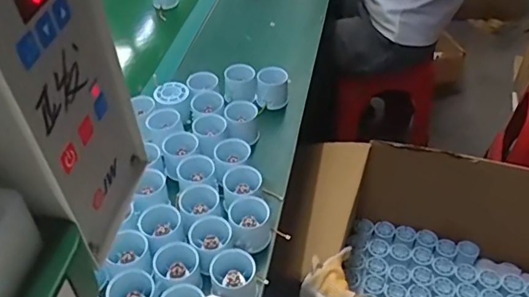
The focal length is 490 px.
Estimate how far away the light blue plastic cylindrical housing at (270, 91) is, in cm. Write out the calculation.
Edge pixels: (271, 66), (271, 110)
Actual size ≈ 7.4 cm
Size in pixels = 110 - 66 = 44 px
Distance from the camera = focal length * actual size / size in pixels = 490 * 7.4 / 44 = 82.4 cm
